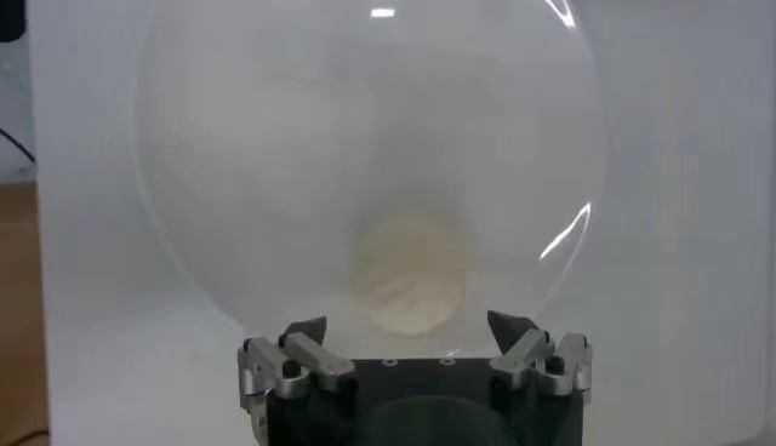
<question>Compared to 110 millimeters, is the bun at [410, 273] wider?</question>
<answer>No</answer>
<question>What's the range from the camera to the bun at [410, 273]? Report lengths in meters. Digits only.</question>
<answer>0.284</answer>
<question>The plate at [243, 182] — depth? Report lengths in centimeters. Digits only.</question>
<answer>25.1</answer>
